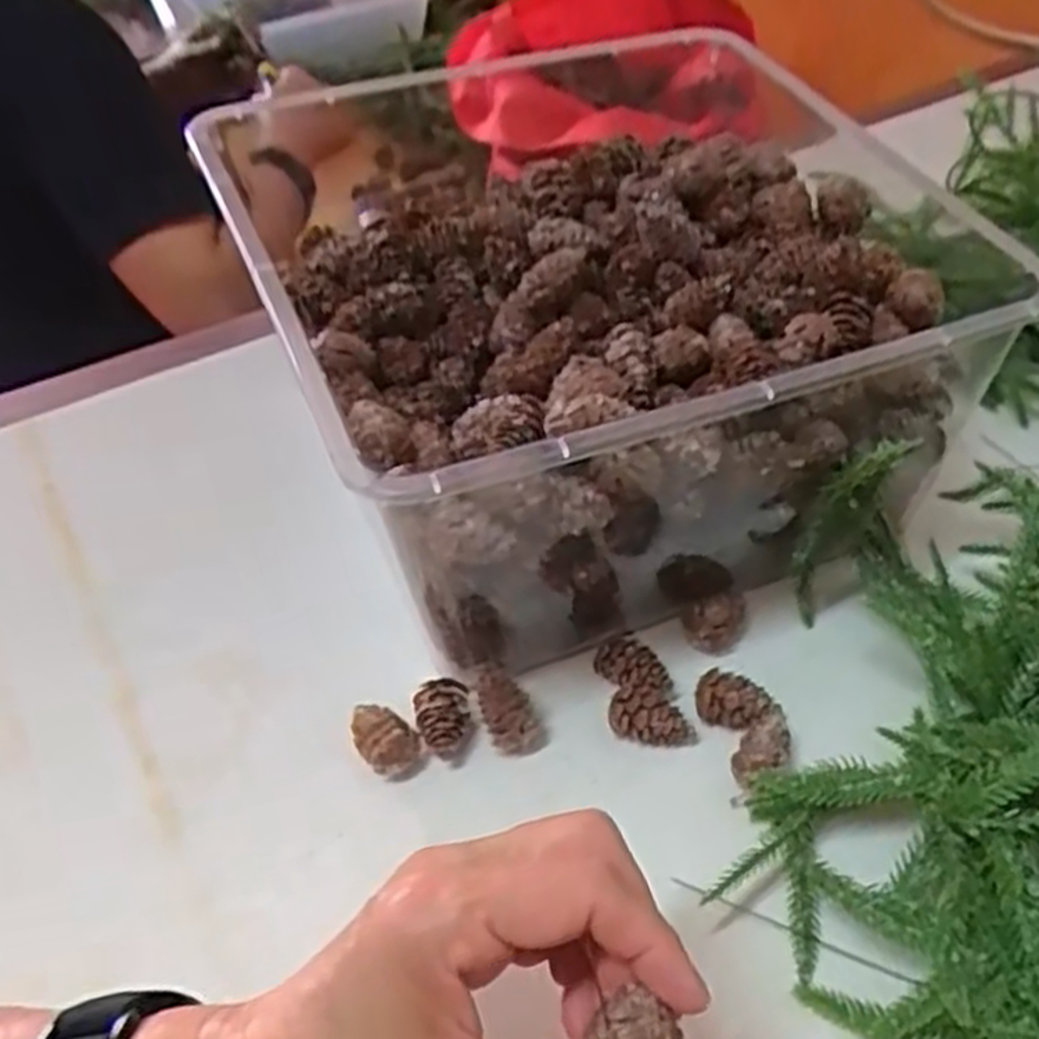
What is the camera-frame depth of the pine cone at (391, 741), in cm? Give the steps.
Edges: (354, 708), (416, 770)
Actual size across the line of sight ~ 3.6 cm
Size in pixels = sqrt((416 - 354)**2 + (770 - 708)**2) = 88 px
Focal length ~ 1000 px
Distance = focal length * actual size / size in pixels = 1000 * 3.6 / 88 = 40.9 cm
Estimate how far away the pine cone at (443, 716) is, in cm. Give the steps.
Edges: (443, 677), (443, 756)
Actual size across the line of sight ~ 3.3 cm
Size in pixels = 756 - 677 = 79 px
Distance = focal length * actual size / size in pixels = 1000 * 3.3 / 79 = 41.8 cm
